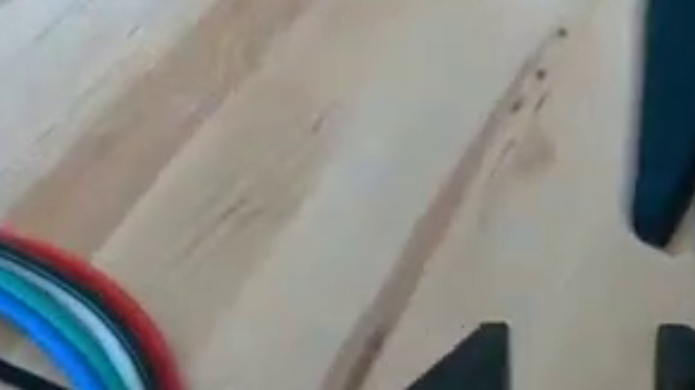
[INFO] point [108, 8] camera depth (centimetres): 29.9
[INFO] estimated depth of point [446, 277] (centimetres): 23.4
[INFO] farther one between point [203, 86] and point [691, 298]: point [203, 86]
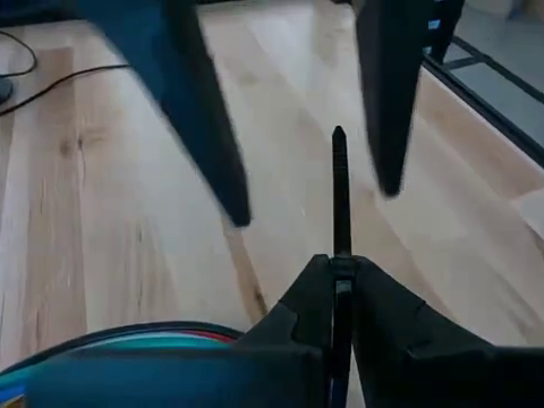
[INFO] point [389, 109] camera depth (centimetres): 8.7
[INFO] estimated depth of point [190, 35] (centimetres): 9.7
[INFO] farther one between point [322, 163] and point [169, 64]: point [322, 163]
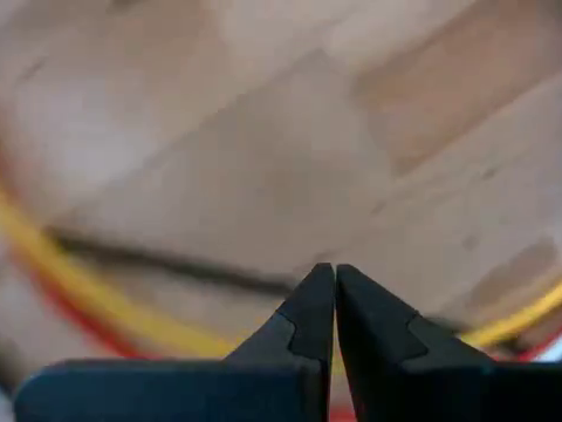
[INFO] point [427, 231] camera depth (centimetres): 11.3
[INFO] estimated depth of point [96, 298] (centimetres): 10.5
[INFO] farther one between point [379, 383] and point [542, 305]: point [542, 305]
